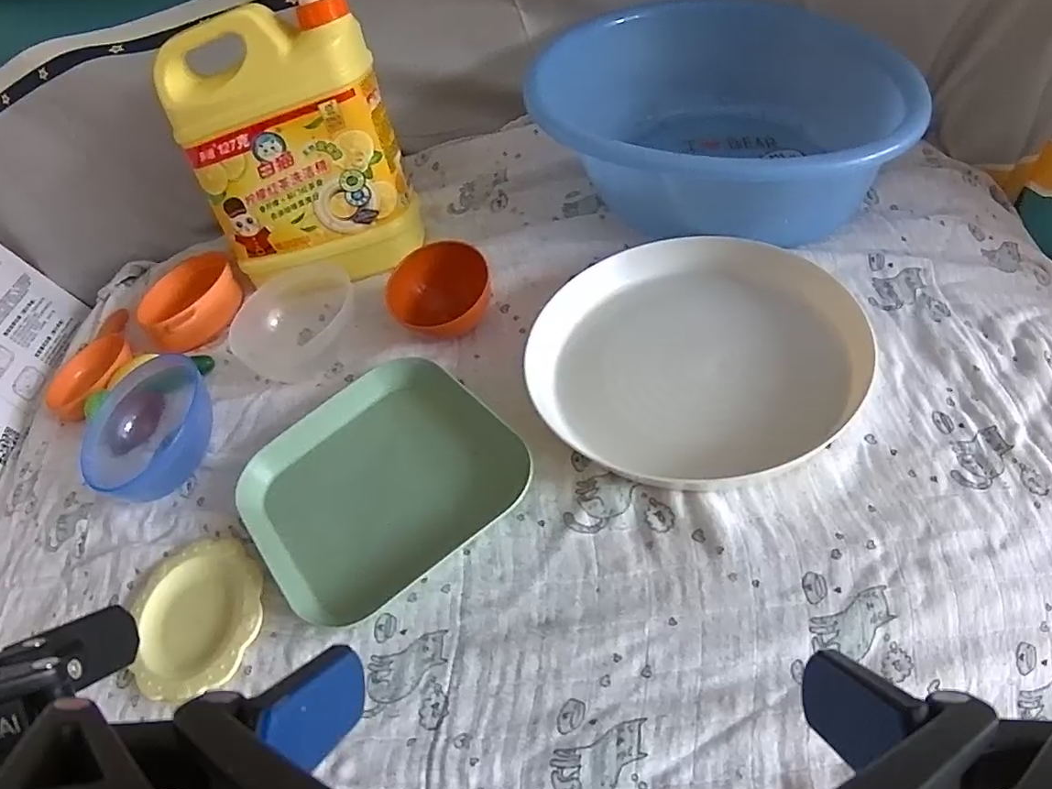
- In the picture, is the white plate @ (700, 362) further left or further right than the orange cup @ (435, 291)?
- Right
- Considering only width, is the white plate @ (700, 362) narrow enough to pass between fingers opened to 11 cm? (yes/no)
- No
